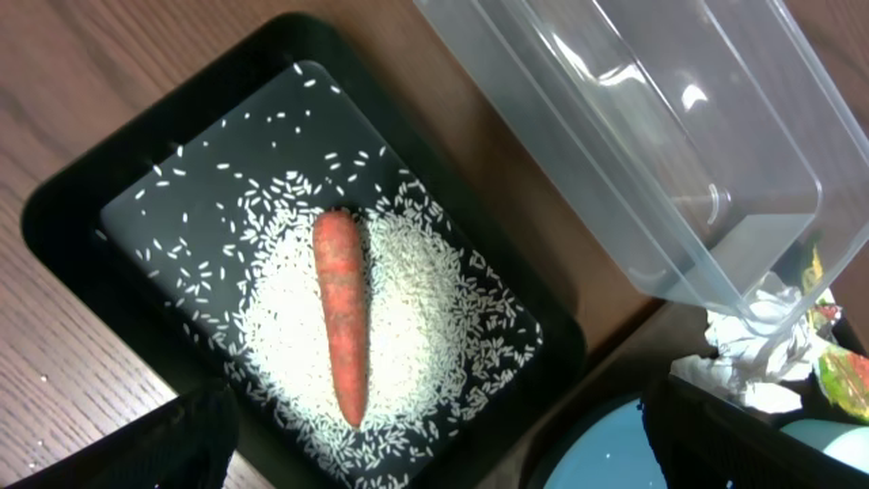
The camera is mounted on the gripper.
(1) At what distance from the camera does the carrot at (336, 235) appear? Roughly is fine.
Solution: 25 cm
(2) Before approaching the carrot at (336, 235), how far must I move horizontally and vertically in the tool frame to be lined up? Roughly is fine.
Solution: Left 6 cm, down 3 cm
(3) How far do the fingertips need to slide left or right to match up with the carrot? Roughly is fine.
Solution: Left 6 cm
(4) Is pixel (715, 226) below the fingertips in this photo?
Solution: No
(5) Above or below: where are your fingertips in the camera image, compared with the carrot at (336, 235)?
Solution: Below
